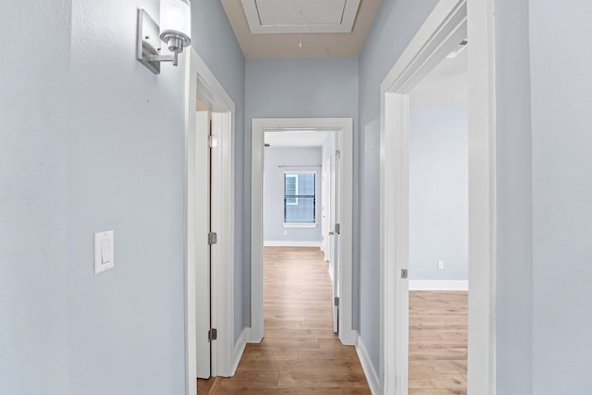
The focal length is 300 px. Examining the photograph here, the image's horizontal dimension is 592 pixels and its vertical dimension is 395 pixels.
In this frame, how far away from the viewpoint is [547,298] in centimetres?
68

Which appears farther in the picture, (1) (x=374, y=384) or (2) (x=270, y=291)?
(2) (x=270, y=291)

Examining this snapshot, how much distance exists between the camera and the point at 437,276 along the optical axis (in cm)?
445

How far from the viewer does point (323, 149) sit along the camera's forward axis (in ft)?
24.7

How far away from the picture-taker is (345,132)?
2.80m

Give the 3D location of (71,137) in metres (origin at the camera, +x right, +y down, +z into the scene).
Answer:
(-0.54, -0.15, 0.72)

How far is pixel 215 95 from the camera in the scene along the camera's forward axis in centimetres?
191

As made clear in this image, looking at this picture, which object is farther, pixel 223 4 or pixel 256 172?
pixel 256 172

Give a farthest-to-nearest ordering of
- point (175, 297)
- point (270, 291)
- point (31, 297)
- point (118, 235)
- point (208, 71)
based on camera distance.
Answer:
1. point (270, 291)
2. point (208, 71)
3. point (175, 297)
4. point (118, 235)
5. point (31, 297)

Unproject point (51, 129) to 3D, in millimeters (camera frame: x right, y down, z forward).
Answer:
(-544, -151, 664)

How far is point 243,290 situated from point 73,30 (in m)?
2.41

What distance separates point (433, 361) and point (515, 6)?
2.65 meters

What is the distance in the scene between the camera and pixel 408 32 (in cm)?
149

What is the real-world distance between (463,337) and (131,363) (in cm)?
307

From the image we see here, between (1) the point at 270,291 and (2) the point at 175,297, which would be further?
(1) the point at 270,291

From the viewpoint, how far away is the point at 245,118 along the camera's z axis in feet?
9.22

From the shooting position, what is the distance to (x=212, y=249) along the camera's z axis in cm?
223

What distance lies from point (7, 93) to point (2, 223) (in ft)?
0.80

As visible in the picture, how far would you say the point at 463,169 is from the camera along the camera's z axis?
4.45 metres

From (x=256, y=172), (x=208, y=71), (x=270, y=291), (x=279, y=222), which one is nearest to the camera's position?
(x=208, y=71)

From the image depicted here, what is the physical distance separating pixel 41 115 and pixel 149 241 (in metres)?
0.54

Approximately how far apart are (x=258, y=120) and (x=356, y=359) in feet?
7.49

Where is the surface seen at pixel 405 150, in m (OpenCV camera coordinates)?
(0.68, -0.29, 1.85)
